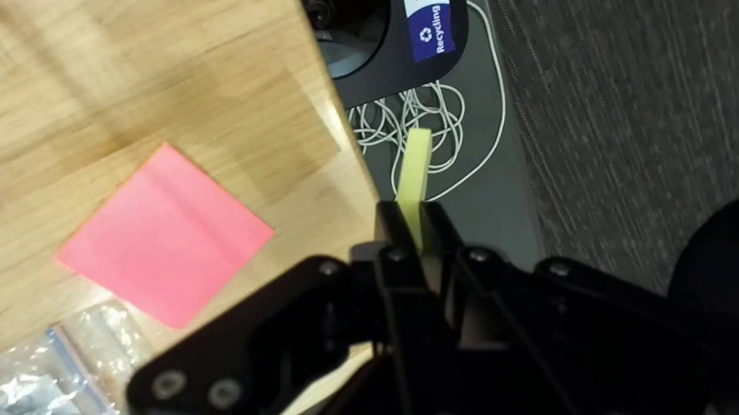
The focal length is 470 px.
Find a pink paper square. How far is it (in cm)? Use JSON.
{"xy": [164, 237], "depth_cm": 24.3}
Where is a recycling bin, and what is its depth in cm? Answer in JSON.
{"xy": [384, 84], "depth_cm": 76.0}
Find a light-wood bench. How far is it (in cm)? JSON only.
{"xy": [222, 34], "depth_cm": 22.4}
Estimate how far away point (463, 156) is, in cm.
149.5
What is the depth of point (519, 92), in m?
1.487
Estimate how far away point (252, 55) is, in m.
0.231
